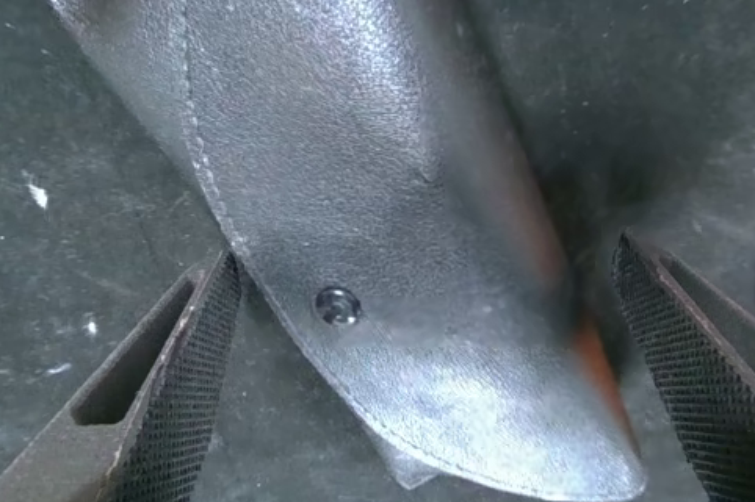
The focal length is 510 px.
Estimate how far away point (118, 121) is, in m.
0.12
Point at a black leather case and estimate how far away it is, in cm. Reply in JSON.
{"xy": [411, 232], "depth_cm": 9.3}
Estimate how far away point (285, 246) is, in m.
0.10
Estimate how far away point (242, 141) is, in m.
0.09
